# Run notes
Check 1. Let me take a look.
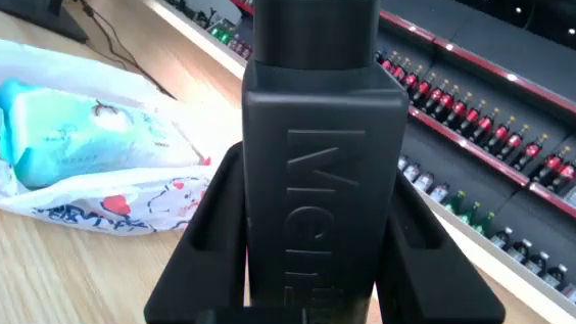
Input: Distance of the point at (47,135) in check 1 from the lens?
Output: Depth: 26.5 cm.
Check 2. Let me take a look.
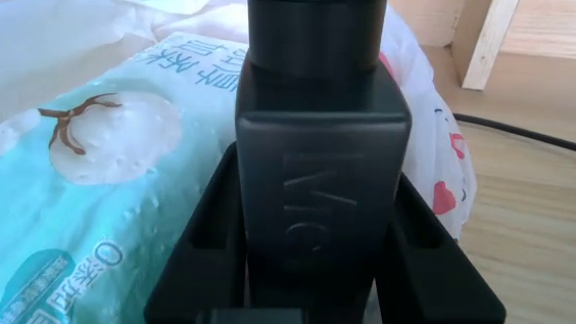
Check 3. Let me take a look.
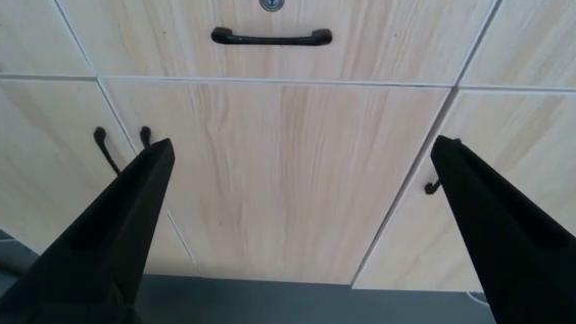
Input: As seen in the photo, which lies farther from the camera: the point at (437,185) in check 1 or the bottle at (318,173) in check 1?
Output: the point at (437,185) in check 1
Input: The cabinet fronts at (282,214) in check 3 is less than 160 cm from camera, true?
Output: Yes.
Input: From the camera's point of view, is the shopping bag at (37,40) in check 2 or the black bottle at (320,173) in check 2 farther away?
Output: The farther one is the shopping bag.
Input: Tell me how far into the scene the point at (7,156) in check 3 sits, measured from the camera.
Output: Estimated at 53.7 cm.
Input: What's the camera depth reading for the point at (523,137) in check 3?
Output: I'd estimate 49.7 cm.
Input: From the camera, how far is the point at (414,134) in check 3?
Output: 48.4 cm from the camera.
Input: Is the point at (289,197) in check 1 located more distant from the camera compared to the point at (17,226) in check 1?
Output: No.
